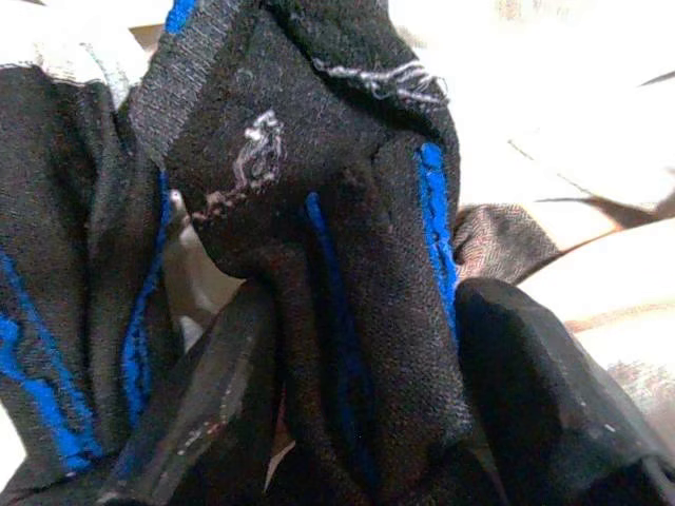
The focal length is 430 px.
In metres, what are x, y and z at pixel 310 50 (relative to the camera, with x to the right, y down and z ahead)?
(-0.006, -0.040, 0.084)

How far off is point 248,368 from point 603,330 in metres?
0.08

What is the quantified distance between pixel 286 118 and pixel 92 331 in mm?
62

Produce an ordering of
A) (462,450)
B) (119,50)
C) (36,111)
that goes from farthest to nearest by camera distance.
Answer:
(119,50) > (36,111) > (462,450)

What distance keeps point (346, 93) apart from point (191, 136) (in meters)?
0.03

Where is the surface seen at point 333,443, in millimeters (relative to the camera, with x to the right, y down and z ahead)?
(-1, 36, 81)

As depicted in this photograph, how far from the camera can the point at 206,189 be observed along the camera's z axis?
8.7 cm

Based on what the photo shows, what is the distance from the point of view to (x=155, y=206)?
106 millimetres

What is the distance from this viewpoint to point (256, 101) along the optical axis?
8.5 cm

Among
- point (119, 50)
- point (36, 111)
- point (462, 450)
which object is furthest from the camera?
point (119, 50)

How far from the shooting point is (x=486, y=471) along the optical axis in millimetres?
74

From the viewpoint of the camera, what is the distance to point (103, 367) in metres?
0.09

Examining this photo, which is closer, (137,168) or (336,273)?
(336,273)

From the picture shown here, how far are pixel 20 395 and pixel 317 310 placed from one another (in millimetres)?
62

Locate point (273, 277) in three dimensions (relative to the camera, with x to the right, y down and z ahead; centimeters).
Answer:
(-1.3, 0.5, 8.6)

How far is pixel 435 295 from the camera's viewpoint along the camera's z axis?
0.08 m

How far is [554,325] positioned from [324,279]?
0.04 metres

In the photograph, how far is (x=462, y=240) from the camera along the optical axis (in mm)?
120

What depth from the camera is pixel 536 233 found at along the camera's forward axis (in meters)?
0.12

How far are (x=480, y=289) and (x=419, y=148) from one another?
31mm

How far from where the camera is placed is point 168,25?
0.265ft

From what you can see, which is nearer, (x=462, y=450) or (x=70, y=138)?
(x=462, y=450)

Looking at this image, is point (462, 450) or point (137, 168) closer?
point (462, 450)
